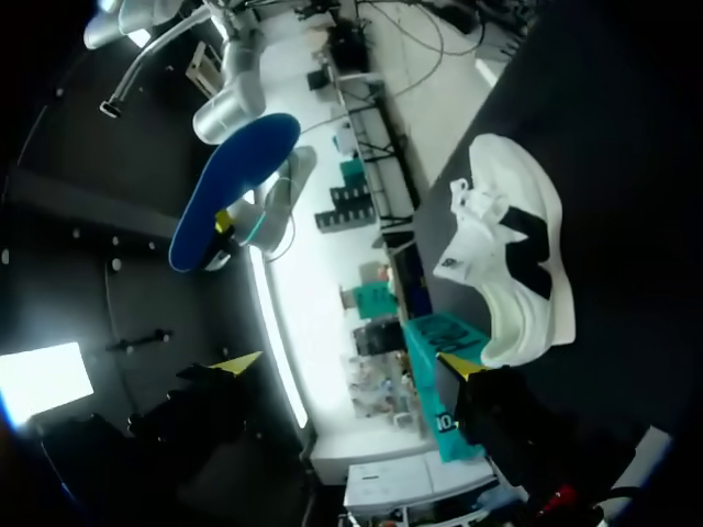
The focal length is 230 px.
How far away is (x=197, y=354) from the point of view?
2270 millimetres

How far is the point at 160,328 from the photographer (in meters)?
1.807

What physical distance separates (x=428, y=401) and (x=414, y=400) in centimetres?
267.9

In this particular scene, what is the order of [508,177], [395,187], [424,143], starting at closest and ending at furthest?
[508,177], [424,143], [395,187]

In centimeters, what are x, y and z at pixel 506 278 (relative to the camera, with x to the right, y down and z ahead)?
(15.8, 0.9, 20.0)

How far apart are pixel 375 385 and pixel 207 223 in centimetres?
353.2

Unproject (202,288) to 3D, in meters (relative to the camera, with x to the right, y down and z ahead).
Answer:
(-2.078, 0.261, 2.735)

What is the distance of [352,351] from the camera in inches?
129.32

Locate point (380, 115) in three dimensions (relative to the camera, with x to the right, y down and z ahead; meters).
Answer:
(0.464, -2.538, 3.213)

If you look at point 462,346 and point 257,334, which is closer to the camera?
point 462,346

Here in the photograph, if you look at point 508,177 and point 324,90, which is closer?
point 508,177

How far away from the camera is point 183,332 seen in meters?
2.165

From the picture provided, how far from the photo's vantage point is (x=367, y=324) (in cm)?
310.1

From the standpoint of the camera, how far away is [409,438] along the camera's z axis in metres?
2.751

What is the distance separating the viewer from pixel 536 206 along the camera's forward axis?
0.185 meters

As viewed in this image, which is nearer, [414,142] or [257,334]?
[414,142]

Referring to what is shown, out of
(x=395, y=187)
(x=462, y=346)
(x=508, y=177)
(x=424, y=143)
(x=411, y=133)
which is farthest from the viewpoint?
(x=395, y=187)

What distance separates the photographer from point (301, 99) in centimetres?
331.7

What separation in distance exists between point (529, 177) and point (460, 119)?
5.807 ft

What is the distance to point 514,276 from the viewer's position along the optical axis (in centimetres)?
19.6

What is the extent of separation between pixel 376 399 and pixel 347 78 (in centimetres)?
515.3

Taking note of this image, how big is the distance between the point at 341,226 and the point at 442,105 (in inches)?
75.29

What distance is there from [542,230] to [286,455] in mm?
4368
